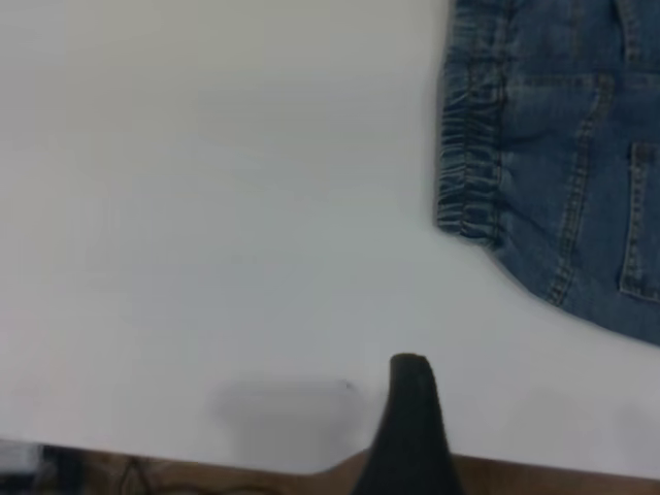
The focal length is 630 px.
### What's the depth to the waistband at <469, 155>?
(A) 58.5 inches (B) 17.9 inches (C) 9.9 inches (D) 32.4 inches
B

### If you stretched a string from the waistband at <469, 155> straight to the point at <243, 234>, how long would it be?
(A) 1.4 inches (B) 3.1 inches (C) 6.8 inches (D) 14.9 inches
C

### How far does the camera sit from the point at <243, 234>?
(A) 27.0 inches (B) 18.1 inches (C) 12.1 inches
B

### What distance separates the point at <387, 387> from the point at <439, 282>?
(A) 5.1 inches (B) 3.3 inches
B

